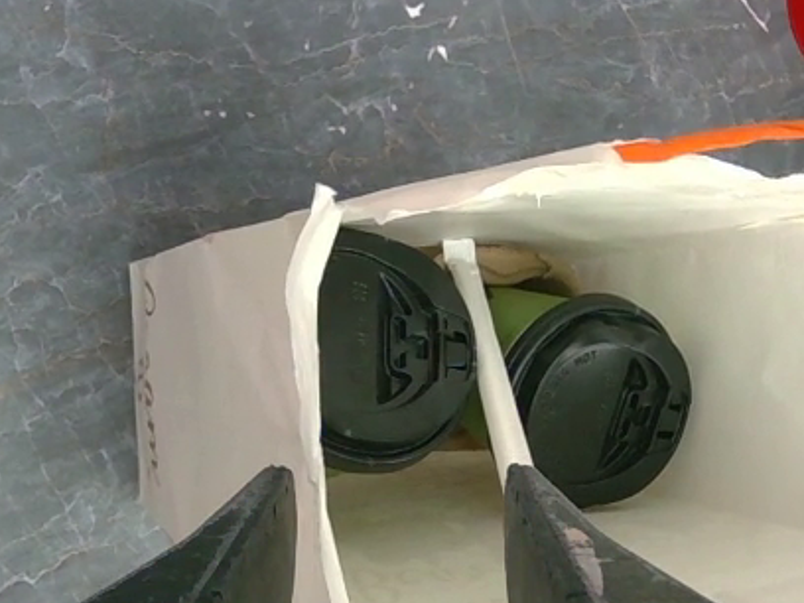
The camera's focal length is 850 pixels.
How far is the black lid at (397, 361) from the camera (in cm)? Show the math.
Real size ≈ 8.1 cm
Edges: (397, 243), (397, 468)
Size in the image = 468 - 243 = 225 px
Distance = focal length × real size / size in the image = 850 × 8.1 / 225 = 30.6 cm
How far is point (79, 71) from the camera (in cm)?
37.6
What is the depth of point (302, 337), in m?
0.157
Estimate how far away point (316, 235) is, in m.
0.154
